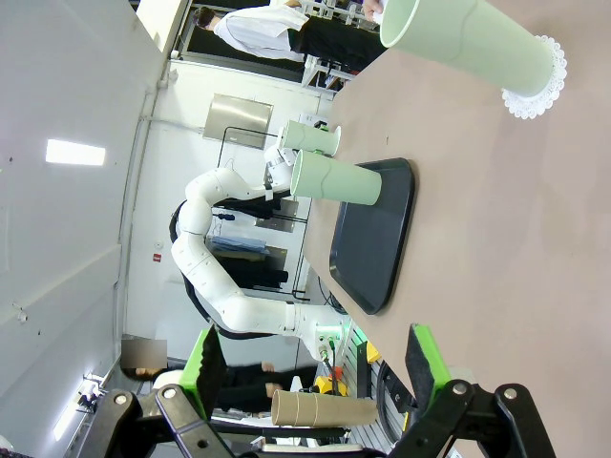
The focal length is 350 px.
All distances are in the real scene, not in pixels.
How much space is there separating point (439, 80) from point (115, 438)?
55.1cm

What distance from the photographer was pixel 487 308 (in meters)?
0.314

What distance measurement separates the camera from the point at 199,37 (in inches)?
159.68

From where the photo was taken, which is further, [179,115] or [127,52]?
[179,115]

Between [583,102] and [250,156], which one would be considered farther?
[250,156]

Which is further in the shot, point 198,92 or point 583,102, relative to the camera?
point 198,92

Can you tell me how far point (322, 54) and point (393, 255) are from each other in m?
2.298

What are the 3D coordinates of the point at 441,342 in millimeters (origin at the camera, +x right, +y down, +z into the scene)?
(155, 122, 379)

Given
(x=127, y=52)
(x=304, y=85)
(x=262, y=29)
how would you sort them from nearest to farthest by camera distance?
(x=262, y=29) → (x=127, y=52) → (x=304, y=85)

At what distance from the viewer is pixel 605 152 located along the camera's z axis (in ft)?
0.631

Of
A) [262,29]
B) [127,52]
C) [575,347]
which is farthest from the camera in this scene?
[127,52]

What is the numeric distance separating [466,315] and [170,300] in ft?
14.618

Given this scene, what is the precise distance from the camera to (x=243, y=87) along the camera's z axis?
13.696ft

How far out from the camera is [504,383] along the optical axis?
266mm

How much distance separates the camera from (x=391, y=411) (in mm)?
701

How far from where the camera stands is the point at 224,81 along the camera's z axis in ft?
13.553

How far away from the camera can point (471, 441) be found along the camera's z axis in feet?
0.930

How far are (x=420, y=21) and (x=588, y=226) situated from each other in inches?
8.04

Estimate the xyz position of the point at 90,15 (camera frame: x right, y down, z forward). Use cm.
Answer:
(-175.6, -178.0, 194.1)

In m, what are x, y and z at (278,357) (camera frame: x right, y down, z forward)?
(-0.439, 1.613, 4.528)

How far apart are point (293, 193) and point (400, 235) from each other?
0.692 feet

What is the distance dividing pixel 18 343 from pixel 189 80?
3678 mm

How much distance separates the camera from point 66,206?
8.098 feet
